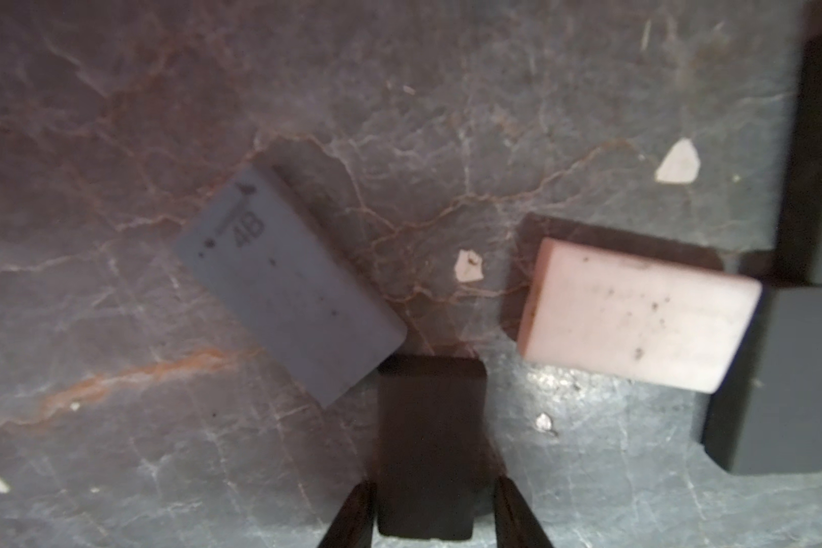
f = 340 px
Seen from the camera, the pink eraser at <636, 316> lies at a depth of 7.1 centimeters.
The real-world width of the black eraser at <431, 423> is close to 2.4 centimeters.
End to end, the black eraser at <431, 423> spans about 4.5 centimeters.
